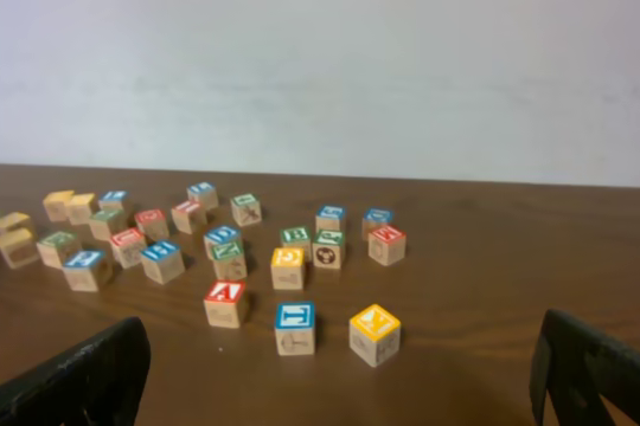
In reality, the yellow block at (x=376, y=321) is 3cm wide.
